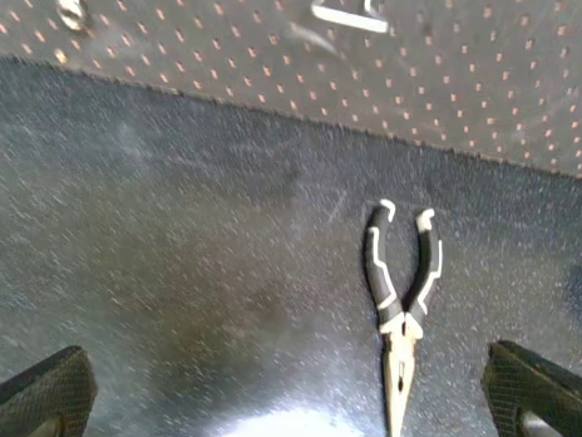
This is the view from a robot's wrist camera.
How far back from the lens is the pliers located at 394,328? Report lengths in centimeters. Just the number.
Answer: 29.4
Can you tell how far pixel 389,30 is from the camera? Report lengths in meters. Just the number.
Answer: 0.273
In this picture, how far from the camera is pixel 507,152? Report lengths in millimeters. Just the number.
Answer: 350
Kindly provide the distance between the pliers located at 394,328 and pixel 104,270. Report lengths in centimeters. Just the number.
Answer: 20.7
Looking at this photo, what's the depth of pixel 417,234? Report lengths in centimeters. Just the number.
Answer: 32.9
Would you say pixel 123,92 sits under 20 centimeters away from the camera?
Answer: No.
